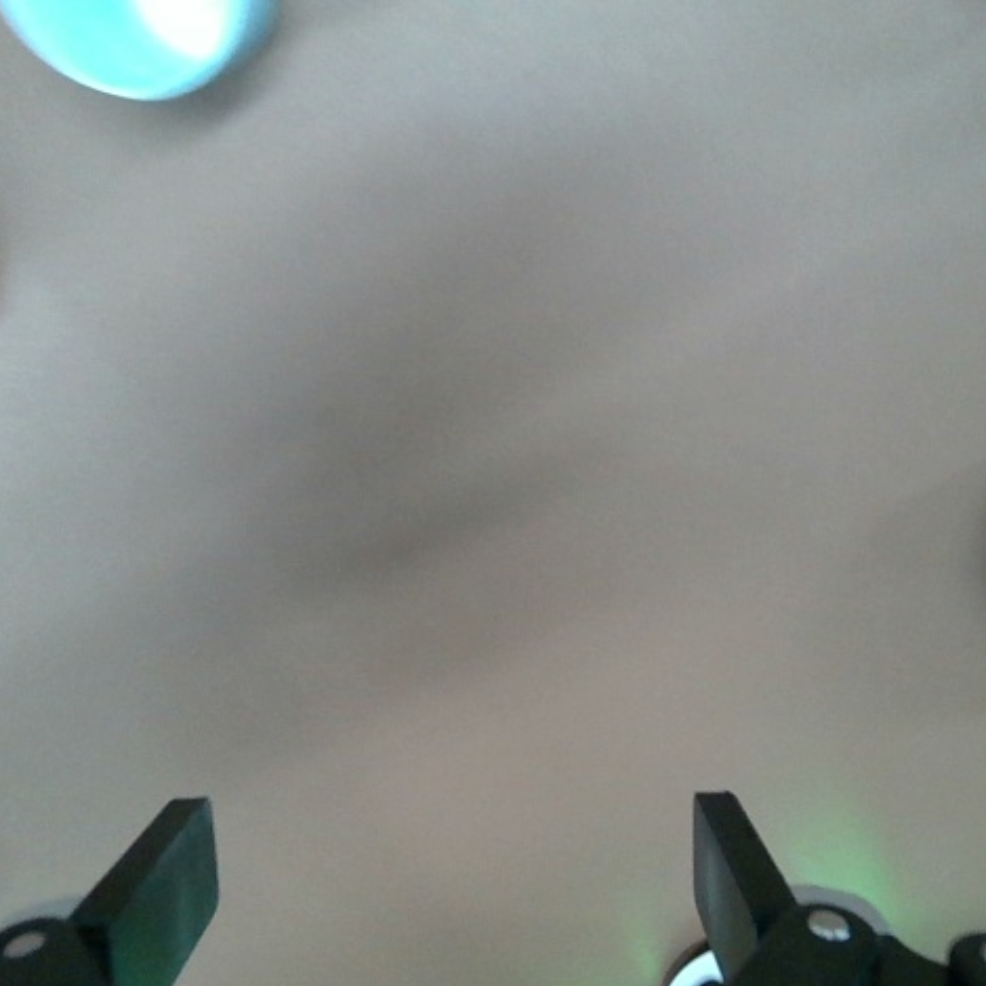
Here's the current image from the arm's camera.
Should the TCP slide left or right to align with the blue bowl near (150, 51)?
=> left
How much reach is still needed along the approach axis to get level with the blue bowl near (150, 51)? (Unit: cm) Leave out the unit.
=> 18.0
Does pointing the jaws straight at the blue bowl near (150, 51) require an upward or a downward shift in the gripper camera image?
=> up
